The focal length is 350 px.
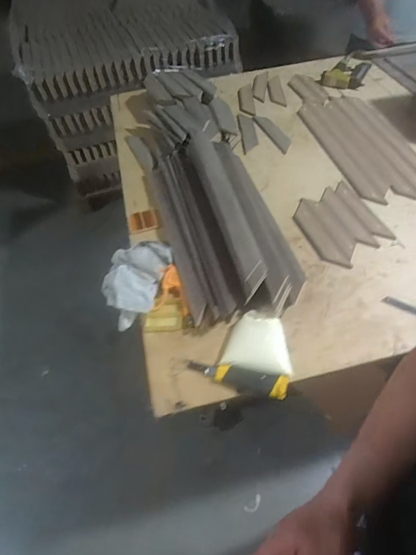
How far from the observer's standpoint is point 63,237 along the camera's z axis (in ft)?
6.983

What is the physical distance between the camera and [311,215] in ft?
2.916

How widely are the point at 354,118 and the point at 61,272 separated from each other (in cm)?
174.6

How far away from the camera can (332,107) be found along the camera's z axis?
50.12 inches

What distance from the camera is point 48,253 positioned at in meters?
2.111

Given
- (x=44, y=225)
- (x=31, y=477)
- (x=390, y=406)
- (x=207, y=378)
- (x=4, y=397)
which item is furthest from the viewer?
(x=44, y=225)

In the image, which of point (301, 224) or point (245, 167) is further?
point (245, 167)

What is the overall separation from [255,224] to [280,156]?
1.285 feet

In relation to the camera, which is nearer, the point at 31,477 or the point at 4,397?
the point at 31,477

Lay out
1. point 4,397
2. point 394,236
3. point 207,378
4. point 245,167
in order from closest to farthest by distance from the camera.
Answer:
1. point 207,378
2. point 394,236
3. point 245,167
4. point 4,397

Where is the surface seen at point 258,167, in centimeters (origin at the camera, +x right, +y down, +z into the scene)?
(15.2, -32.9, 105.0)

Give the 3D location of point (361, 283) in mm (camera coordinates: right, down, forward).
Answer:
(334, 14, 764)

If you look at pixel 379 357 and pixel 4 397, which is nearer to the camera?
pixel 379 357

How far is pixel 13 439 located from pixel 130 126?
1.332 metres

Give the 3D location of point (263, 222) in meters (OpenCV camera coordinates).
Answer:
(0.131, -0.129, 0.823)

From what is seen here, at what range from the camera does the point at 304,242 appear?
83.9 centimetres

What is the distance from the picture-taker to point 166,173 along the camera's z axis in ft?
3.116

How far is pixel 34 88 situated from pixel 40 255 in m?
0.892

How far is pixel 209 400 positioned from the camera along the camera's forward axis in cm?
62.2

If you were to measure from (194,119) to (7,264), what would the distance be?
1510 millimetres

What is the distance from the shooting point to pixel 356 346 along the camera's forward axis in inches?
26.58

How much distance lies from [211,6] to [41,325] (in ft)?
7.429

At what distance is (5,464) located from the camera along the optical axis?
1398 millimetres
